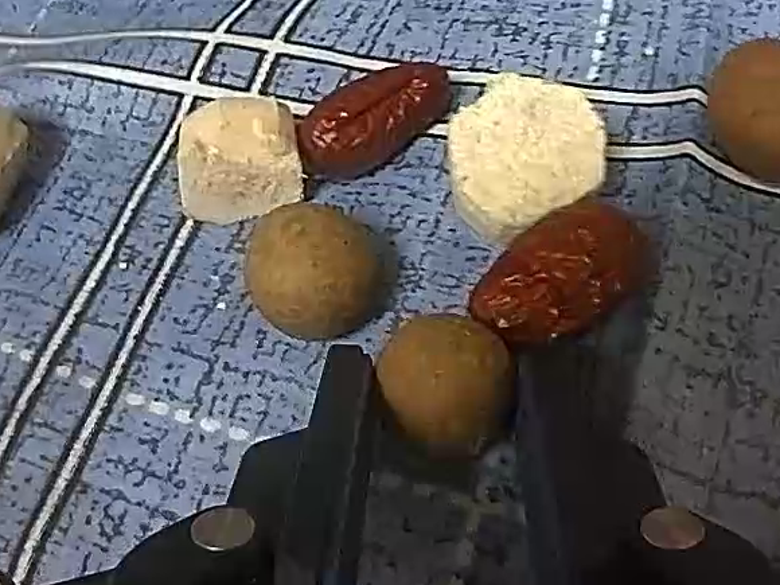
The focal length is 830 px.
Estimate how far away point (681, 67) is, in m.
0.164
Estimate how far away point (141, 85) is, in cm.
18.8
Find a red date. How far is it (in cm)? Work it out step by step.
Position in the image: (370, 117)
Endpoints: (300, 156), (449, 82)
Span in pixels = sqrt((449 - 300)^2 + (156 - 82)^2) = 166 px
Physical span ≈ 3.3 cm
Distance = focal length * physical span / span in pixels = 830 * 3.3 / 166 = 16.5 cm
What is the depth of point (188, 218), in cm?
16.3
